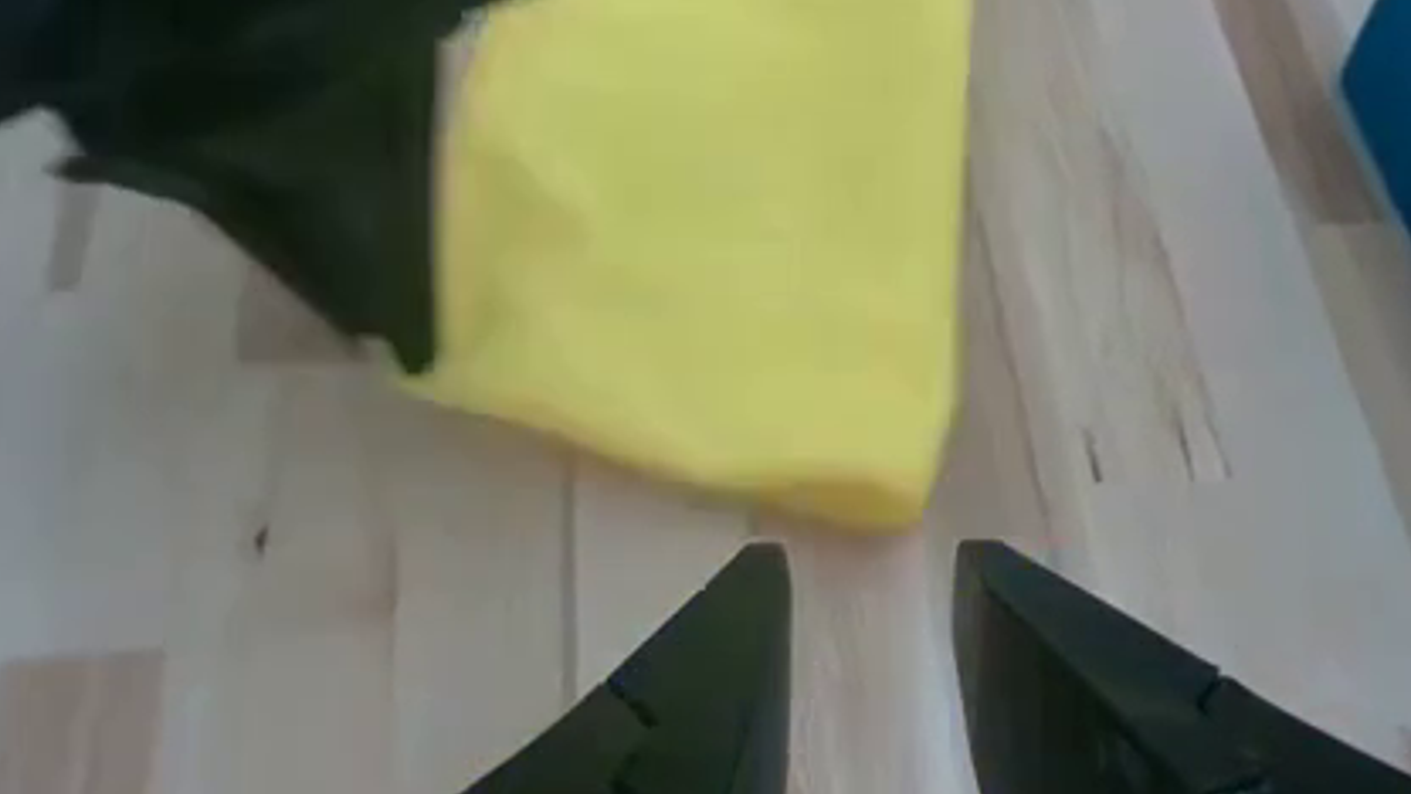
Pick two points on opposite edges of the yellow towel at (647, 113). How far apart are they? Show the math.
True size ≈ 15.2 cm
Endpoints: (464, 87), (961, 158)
Size in the image = sqrt((961 - 464)^2 + (158 - 87)^2) = 502 px
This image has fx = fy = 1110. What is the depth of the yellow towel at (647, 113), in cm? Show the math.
Depth = focal length * true size / size in the image = 1110 * 15.2 / 502 = 33.6 cm
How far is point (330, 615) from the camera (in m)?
0.263
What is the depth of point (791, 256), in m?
0.319
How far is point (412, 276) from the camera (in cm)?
24.7
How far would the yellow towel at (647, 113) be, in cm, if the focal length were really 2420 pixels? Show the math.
Depth = focal length * true size / size in the image = 2420 * 15.2 / 502 = 73.3 cm
